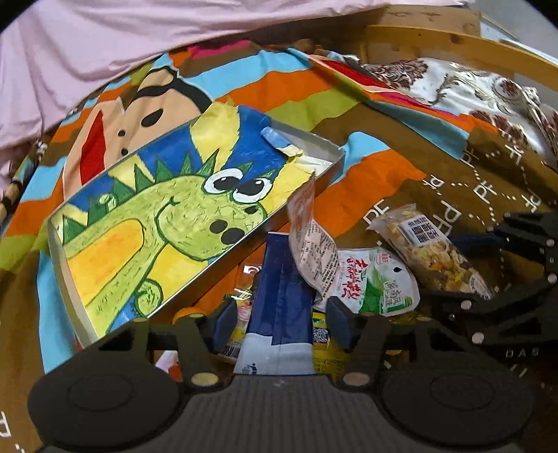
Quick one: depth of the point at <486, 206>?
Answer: It's about 22.0 centimeters away.
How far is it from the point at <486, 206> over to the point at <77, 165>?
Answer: Just about 57.6 centimeters.
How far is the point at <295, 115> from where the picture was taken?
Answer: Looks like 39.8 centimeters.
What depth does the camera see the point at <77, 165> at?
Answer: I'd say 31.1 centimeters.
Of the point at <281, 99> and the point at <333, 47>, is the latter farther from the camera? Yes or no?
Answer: Yes.
